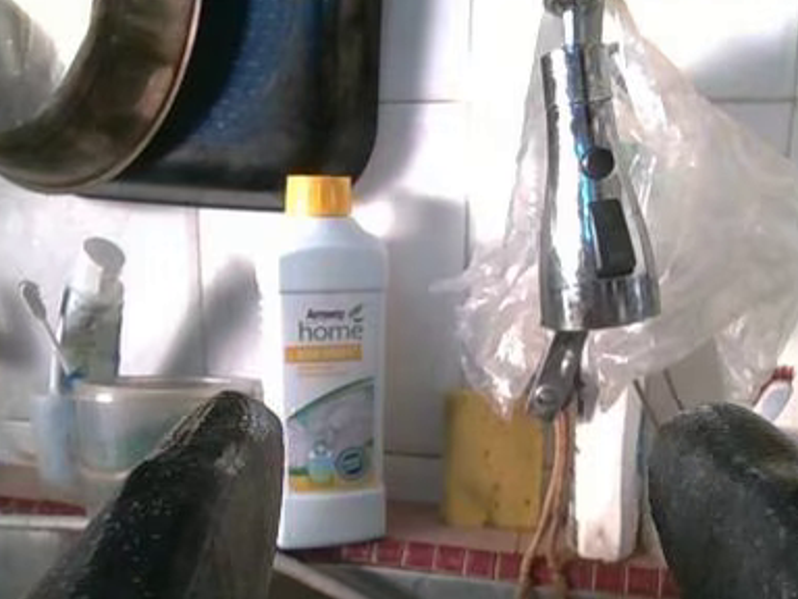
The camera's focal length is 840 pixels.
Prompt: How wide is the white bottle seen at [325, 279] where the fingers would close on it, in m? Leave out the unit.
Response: 0.074

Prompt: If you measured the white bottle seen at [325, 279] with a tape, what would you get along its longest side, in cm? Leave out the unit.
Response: 22.8

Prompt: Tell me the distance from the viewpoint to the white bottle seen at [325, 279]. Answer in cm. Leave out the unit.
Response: 49.5

